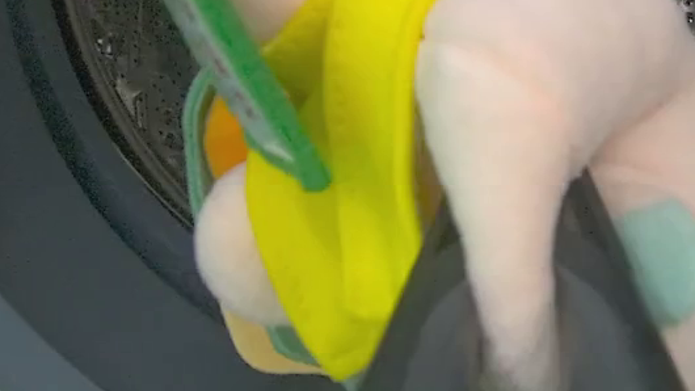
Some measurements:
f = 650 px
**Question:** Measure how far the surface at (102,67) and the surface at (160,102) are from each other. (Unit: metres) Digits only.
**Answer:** 0.036

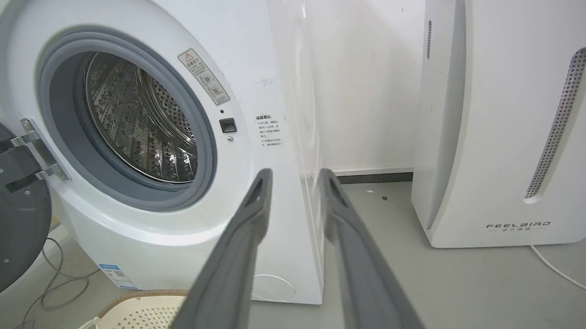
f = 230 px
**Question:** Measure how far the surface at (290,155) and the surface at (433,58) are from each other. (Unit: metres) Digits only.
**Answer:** 0.406

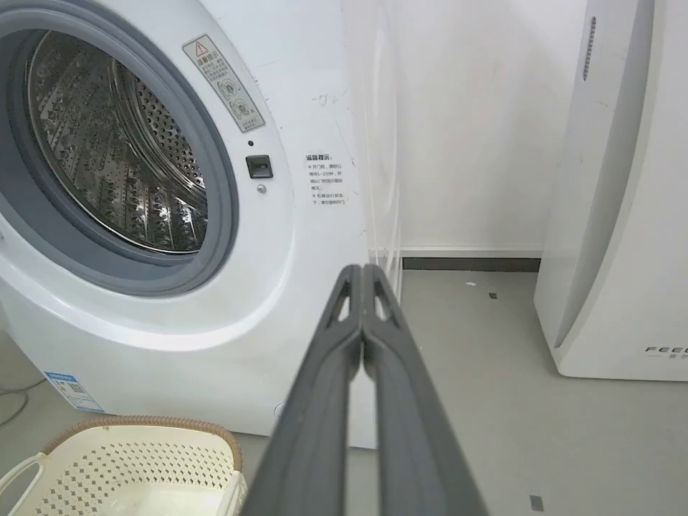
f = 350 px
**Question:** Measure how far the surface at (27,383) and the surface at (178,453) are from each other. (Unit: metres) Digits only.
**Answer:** 0.558

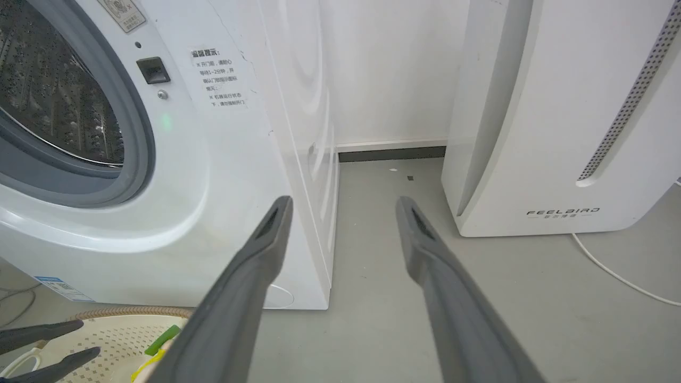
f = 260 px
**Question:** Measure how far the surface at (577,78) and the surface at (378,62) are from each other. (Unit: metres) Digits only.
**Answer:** 0.441

